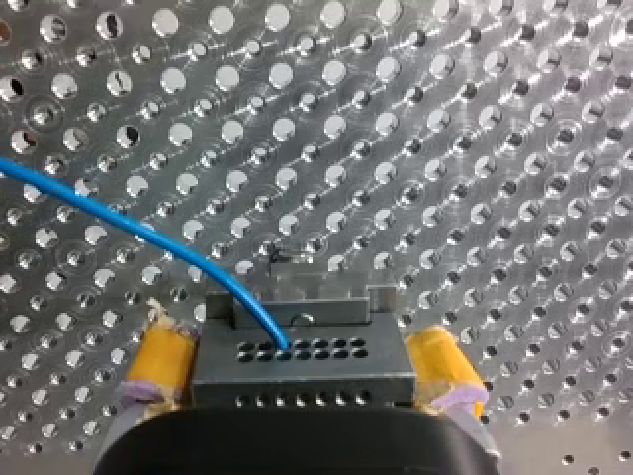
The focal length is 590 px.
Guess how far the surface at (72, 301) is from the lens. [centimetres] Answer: Looks like 25.5 centimetres.
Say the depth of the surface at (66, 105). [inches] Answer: Its depth is about 8.8 inches.
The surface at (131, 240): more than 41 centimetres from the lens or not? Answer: no
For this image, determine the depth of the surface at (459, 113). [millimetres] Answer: Depth: 236 millimetres.
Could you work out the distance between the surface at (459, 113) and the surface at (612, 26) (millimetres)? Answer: Straight line: 62 millimetres.
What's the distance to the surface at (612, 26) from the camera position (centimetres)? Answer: Depth: 22.7 centimetres.
